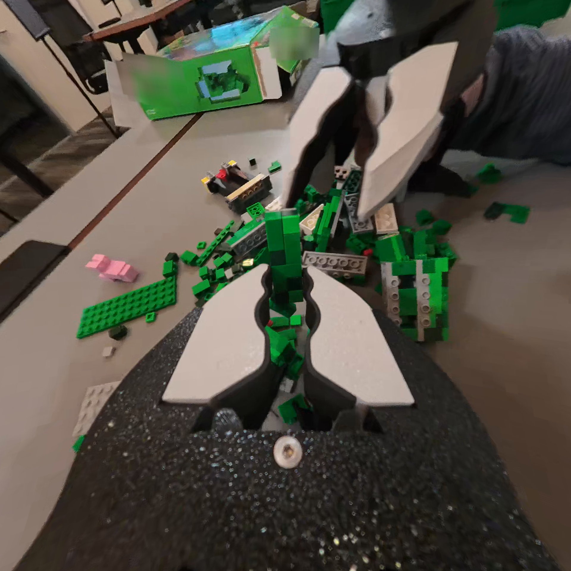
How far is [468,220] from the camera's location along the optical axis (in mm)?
195

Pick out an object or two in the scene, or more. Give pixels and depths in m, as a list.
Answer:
- flat green baseplate [129, 306]: 0.221 m
- grey table [154, 197]: 0.328 m
- green set box [200, 89]: 0.426 m

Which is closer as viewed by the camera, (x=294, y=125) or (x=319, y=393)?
(x=319, y=393)

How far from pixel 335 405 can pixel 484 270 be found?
0.167m

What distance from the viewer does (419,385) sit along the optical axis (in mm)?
67

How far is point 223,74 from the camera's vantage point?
399 millimetres

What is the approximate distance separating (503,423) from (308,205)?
0.206m

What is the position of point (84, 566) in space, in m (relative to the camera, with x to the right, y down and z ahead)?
(-0.030, 0.043, 0.036)

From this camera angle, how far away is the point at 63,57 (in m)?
2.777

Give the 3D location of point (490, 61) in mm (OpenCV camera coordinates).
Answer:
(133, -145, 155)

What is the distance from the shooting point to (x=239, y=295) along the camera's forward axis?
0.101 metres

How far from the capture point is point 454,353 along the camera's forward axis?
0.145m

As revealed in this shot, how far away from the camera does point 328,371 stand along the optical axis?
7.1 cm

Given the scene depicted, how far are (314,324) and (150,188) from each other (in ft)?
1.174

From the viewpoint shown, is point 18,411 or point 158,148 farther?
point 158,148

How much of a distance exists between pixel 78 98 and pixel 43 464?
4.478 m

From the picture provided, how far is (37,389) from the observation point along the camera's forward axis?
0.200 metres

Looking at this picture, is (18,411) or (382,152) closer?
(382,152)
